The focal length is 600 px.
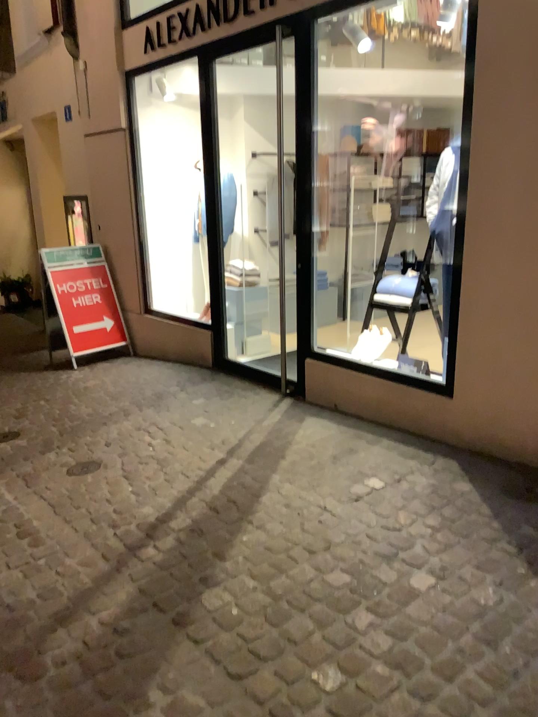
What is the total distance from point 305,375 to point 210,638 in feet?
7.96

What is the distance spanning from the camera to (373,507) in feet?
8.95

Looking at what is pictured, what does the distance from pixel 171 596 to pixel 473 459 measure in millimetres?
1758

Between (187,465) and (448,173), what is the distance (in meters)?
2.30

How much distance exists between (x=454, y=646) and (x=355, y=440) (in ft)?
5.80

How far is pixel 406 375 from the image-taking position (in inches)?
140

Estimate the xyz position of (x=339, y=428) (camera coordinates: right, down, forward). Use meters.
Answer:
(0.45, 0.49, 3.74)

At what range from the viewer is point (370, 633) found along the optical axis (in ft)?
6.29

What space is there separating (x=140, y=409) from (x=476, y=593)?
2.86 meters

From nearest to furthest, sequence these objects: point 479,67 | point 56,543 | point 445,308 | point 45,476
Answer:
point 56,543, point 479,67, point 45,476, point 445,308

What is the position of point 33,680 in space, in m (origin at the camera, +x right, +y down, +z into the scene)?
(-0.70, 0.99, 1.78)

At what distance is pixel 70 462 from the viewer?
138 inches

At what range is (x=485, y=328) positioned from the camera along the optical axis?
3068 mm

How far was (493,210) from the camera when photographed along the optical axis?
2.92 meters

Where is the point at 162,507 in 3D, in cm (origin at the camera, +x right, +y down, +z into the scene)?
(-51, 75, 286)

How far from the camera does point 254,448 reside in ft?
11.6

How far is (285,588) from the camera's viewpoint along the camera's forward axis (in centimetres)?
218

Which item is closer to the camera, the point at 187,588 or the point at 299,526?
the point at 187,588

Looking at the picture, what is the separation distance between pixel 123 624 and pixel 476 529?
144 centimetres

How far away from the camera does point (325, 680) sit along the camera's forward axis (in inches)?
68.0

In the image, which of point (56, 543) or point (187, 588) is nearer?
point (187, 588)

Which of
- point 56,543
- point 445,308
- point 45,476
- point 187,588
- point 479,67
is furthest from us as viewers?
point 445,308

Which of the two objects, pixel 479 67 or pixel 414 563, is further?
pixel 479 67
